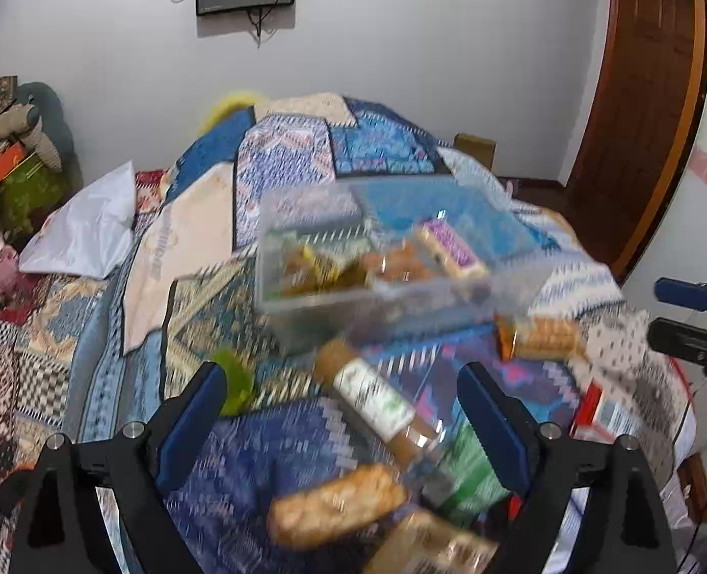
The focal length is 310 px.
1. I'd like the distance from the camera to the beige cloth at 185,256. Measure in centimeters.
around 35.7 cm
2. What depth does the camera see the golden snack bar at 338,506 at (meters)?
around 0.137 m
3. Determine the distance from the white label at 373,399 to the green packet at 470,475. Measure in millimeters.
around 83 mm
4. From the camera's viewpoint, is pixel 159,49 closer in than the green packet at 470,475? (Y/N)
N
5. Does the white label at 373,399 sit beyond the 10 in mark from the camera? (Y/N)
N
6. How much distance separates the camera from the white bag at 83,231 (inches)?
around 23.0 in
